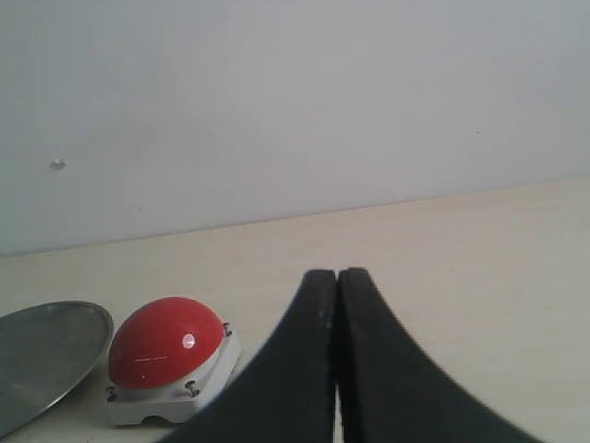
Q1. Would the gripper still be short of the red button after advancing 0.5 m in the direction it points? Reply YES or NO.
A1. NO

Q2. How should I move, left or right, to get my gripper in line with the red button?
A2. left

